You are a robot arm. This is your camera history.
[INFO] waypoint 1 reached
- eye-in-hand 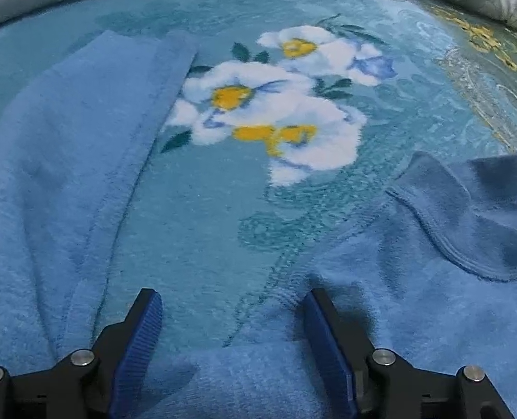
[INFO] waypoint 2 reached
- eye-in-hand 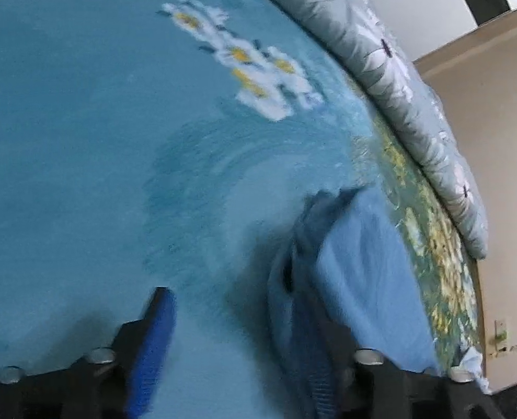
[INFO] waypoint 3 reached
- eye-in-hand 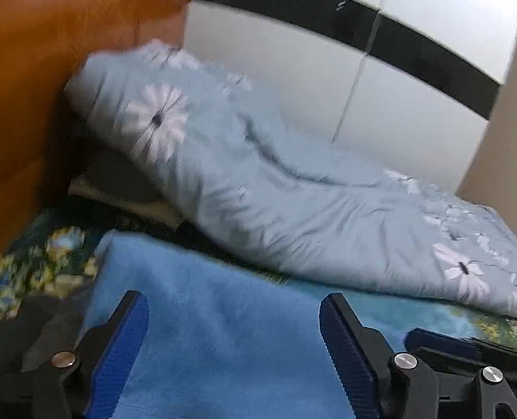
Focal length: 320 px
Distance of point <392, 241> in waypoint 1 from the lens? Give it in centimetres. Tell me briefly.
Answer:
14.2 cm.
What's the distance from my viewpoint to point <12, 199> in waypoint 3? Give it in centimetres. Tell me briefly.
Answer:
Maybe 44.8 cm.
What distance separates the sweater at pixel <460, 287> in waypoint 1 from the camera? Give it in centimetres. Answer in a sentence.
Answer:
It's 13.3 cm away.
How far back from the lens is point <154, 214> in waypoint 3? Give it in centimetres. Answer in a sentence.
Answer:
It's roughly 65.8 cm from the lens.
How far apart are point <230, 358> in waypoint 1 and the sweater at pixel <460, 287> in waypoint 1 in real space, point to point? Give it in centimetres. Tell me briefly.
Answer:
approx 11.3 cm
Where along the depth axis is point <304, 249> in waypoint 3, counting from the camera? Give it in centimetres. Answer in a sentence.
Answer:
That's 68.0 cm.
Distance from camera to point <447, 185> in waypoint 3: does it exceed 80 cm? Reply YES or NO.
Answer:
YES
